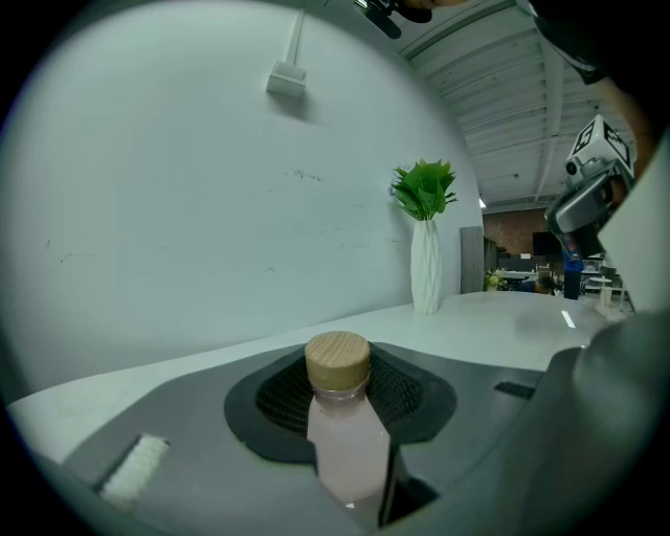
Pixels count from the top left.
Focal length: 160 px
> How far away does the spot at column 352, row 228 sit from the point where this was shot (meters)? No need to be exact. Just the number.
0.36
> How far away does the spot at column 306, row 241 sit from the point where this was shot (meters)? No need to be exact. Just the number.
0.30
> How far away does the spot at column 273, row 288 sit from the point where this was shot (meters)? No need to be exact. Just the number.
0.27
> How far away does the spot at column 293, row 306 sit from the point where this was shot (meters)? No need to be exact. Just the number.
0.29
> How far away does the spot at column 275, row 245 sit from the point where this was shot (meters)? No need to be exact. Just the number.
0.27
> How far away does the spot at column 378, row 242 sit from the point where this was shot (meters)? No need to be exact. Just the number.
0.41
